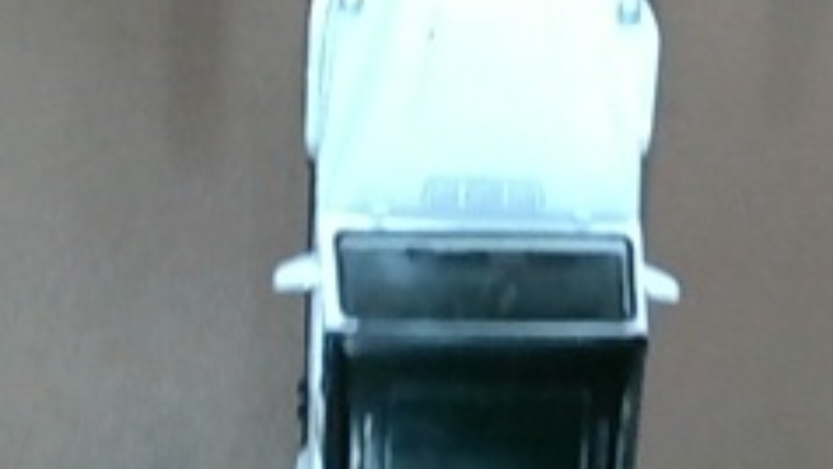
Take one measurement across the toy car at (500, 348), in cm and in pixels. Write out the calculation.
Physical span ≈ 4.3 cm
Edges: (308, 355), (644, 344)
Apparent span = √((644 - 308)² + (355 - 344)²) = 336 px
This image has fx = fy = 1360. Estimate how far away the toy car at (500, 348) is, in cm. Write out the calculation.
Distance from the camera = focal length × physical span / apparent span = 1360 × 4.3 / 336 = 17.4 cm
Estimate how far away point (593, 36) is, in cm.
18.6
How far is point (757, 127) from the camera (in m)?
0.226
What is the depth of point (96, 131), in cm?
21.5
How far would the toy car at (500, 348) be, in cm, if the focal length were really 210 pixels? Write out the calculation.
Distance from the camera = focal length × physical span / apparent span = 210 × 4.3 / 336 = 2.7 cm
